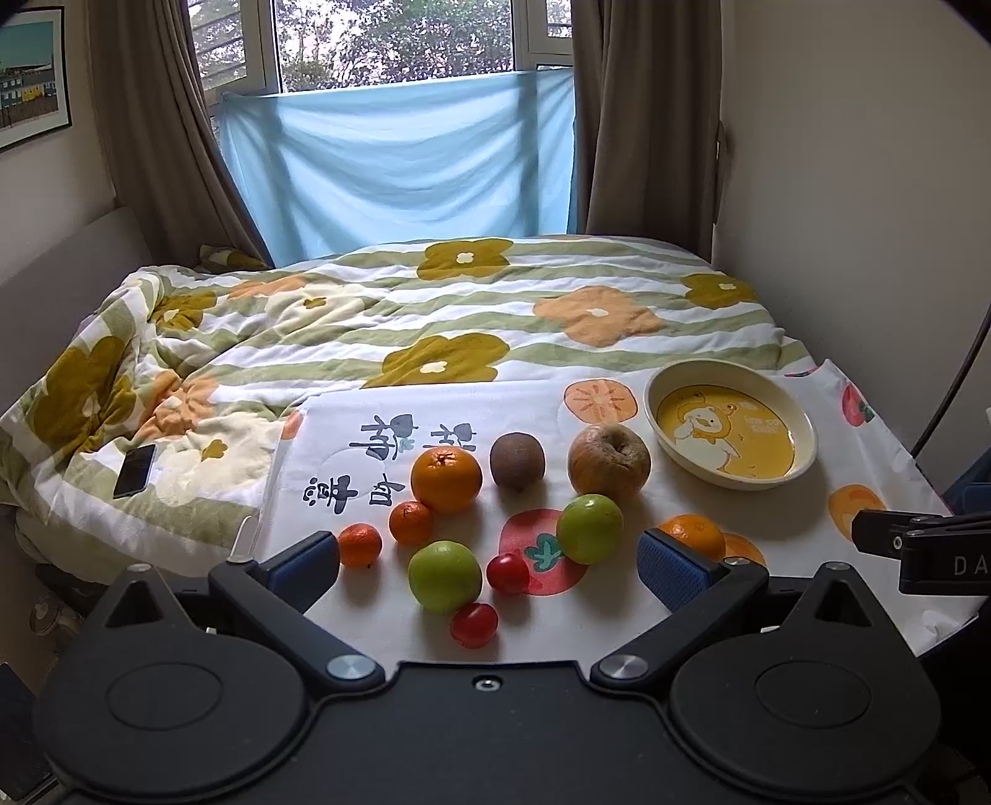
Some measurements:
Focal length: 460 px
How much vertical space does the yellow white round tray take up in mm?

34

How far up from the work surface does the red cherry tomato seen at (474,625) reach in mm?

22

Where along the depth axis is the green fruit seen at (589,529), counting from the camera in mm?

328

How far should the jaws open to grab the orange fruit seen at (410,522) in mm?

35

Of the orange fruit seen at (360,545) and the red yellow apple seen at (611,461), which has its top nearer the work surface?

orange fruit

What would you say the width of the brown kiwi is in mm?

48

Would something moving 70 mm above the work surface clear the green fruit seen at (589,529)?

Yes.

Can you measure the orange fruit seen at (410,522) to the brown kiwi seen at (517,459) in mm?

106

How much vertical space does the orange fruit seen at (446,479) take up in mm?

47

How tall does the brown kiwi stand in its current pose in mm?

32

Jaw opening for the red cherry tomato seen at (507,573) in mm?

31

